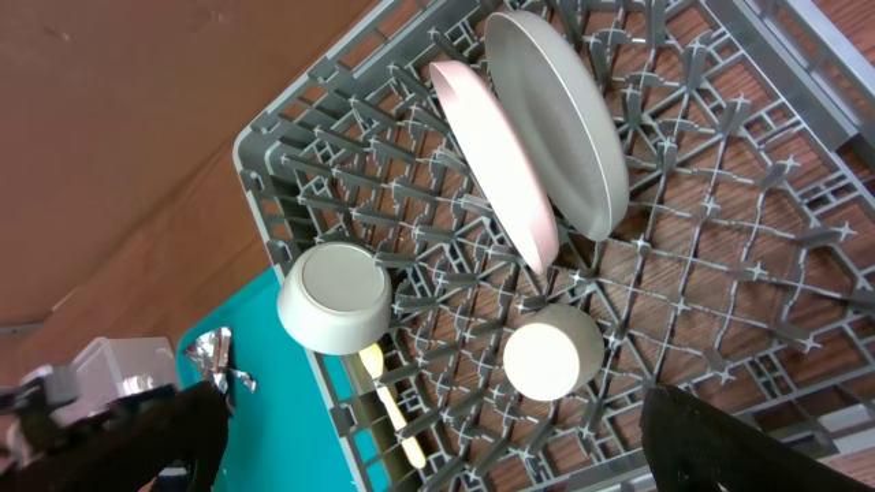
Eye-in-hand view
Operator: Is the yellow spoon leftwards compared to the claw?
Robot: Yes
Operator: Is the grey rack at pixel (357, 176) leftwards compared to the claw?
Robot: Yes
Operator: How far ahead, along the approach direction, is the yellow spoon from the gripper fingers (millimeters)?
Robot: 308 millimetres
Operator: Along the direction of approach, how far does the grey rack lie ahead of the tips (millimeters)?
Robot: 429 millimetres
